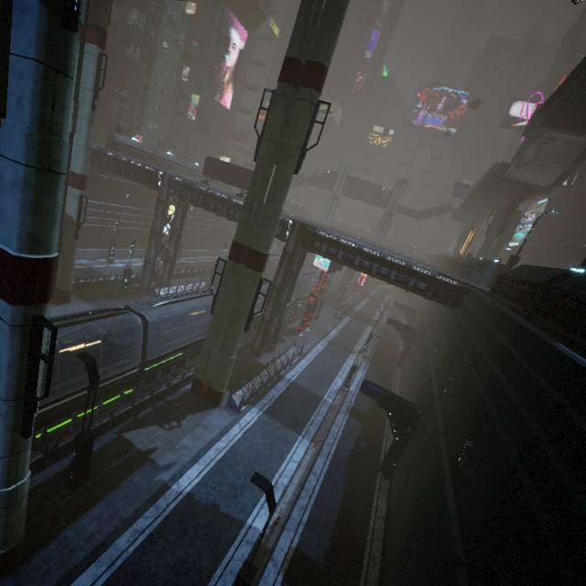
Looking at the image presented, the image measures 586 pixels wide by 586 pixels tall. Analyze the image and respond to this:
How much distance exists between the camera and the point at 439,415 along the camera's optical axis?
14469 millimetres

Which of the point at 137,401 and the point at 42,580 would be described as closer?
the point at 42,580

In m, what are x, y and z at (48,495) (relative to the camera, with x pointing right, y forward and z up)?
(-9.27, 11.09, -7.68)

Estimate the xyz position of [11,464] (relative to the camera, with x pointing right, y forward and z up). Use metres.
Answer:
(-7.31, 7.61, -4.46)

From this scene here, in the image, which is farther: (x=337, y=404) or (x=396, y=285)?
(x=337, y=404)

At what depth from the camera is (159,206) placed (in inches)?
1087

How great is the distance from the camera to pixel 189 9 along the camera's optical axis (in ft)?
158

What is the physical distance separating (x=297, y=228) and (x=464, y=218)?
58656 mm

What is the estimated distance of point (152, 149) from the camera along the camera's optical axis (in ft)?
129

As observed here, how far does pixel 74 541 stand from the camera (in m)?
10.1

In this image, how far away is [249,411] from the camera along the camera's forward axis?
1897cm

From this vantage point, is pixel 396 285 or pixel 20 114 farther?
pixel 396 285

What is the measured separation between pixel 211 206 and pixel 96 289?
535 inches

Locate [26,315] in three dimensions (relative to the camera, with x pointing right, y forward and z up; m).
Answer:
(-5.84, 6.41, -0.49)

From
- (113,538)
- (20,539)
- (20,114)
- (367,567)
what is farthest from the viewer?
(367,567)

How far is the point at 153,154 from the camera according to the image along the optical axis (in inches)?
1554

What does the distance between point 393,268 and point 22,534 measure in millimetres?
21190

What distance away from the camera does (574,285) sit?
9.10 meters

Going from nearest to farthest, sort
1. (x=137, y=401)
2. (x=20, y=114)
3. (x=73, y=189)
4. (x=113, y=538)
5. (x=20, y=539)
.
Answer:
(x=20, y=114) < (x=20, y=539) < (x=113, y=538) < (x=137, y=401) < (x=73, y=189)

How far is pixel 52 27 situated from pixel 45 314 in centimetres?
560

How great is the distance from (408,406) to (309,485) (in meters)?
6.85

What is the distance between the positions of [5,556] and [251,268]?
1310 cm

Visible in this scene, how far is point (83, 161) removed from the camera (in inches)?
805
